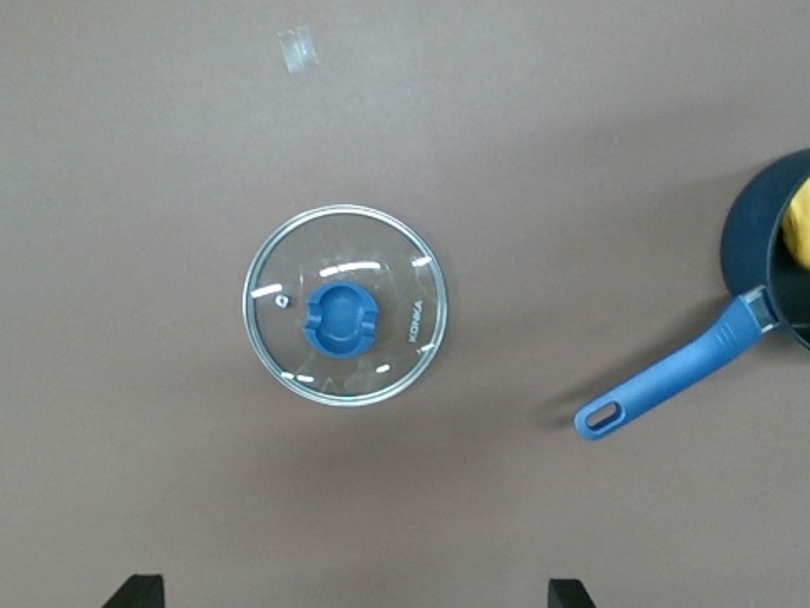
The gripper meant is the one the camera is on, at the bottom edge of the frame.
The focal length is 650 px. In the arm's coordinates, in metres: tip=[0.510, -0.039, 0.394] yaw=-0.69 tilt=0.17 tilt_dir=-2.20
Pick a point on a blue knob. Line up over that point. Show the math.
Blue knob: at (345, 312)
Going straight down, the gripper lands at: (381, 297)
Error right in the picture ≈ -0.028 m
Error up in the picture ≈ -0.001 m
Picture right, in the arm's axes = (cos(yaw), sin(yaw)) = (cos(-0.69), sin(-0.69)) = (0.771, -0.637)
Picture up, in the arm's axes = (-sin(yaw), cos(yaw)) = (0.637, 0.771)
Move = error right × picture right + error up × picture up = -0.028 × (0.771, -0.637) + (-0.001) × (0.637, 0.771) = (-0.022, 0.017) m
New position = tip + move = (0.510, -0.039) + (-0.022, 0.017) = (0.488, -0.022) m
Distance to move = √((-0.022)² + 0.017²) = 0.028 m
Already lined up (within 0.02 m)? 0.028 ≥ 0.02, so no
